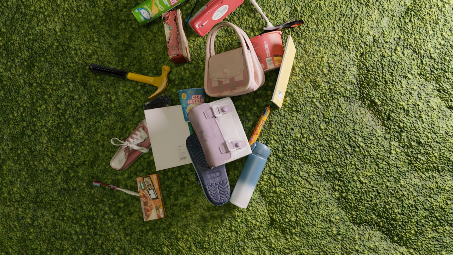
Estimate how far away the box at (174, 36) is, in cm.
112.2
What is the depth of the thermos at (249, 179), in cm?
107.4
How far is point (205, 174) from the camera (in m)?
1.03
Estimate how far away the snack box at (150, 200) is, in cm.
113.6
